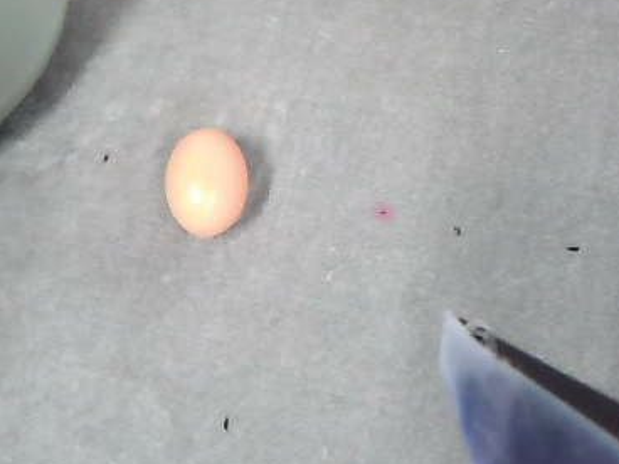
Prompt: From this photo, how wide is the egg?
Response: about 0.042 metres

